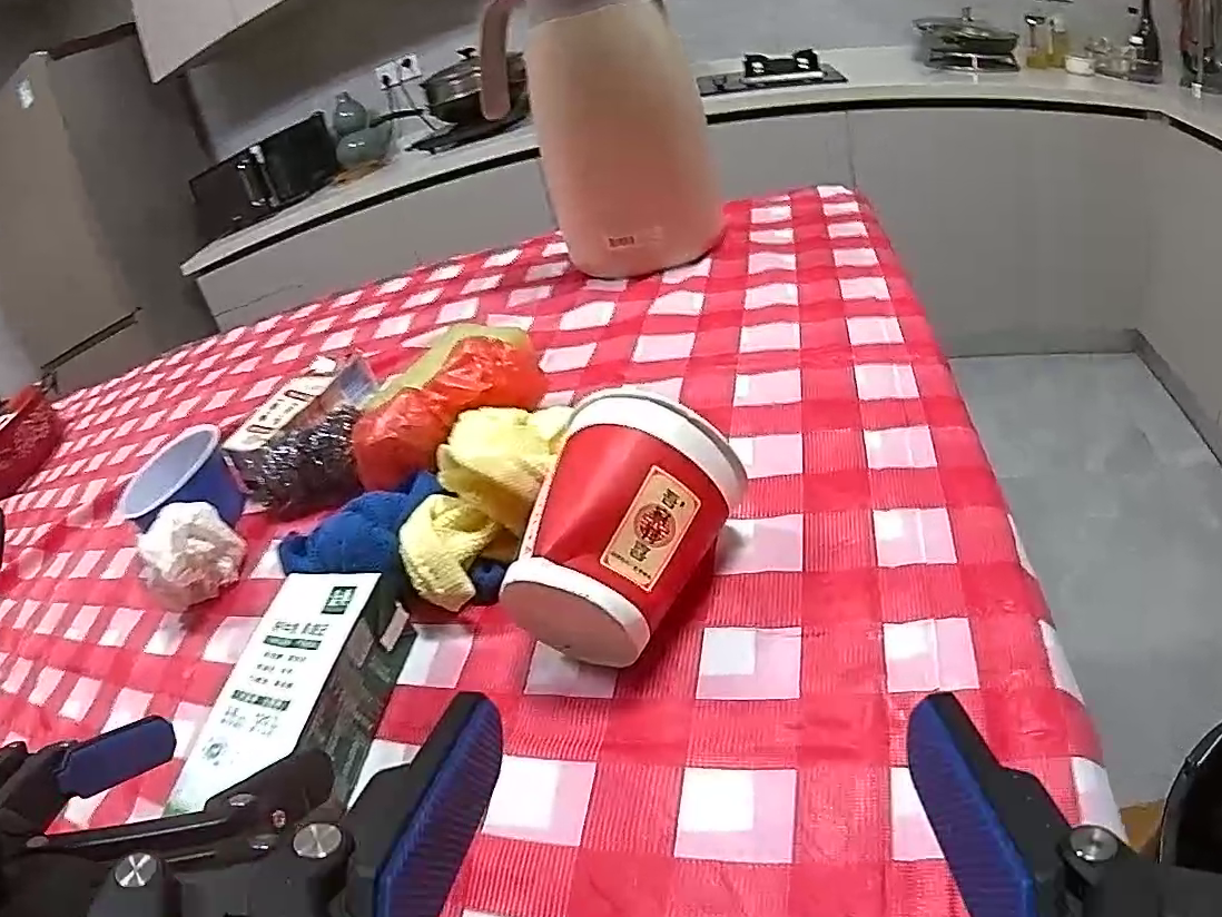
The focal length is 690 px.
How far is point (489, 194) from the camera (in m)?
1.566
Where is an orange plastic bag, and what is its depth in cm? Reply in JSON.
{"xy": [401, 435], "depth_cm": 29.1}
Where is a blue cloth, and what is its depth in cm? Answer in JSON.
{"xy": [357, 541], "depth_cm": 25.4}
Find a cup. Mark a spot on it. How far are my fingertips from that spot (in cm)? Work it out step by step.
Where the fingertips would meet: pixel (706, 710), depth ≈ 12.9 cm
Cup: pixel (641, 491), depth ≈ 22.3 cm
Forward = object depth - fingertip depth = 22.3 - 12.9 = 9.4 cm
Right of the fingertips ≈ -2.0 cm
Down from the fingertips ≈ -4.6 cm
Straight-line distance = sqrt(forward^2 + right^2 + down^2) = sqrt(9.4^2 + (-2.0)^2 + (-4.6)^2) = 10.7 cm
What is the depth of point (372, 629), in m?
0.232
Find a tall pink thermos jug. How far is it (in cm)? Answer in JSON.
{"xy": [611, 84], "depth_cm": 38.6}
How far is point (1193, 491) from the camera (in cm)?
133.8
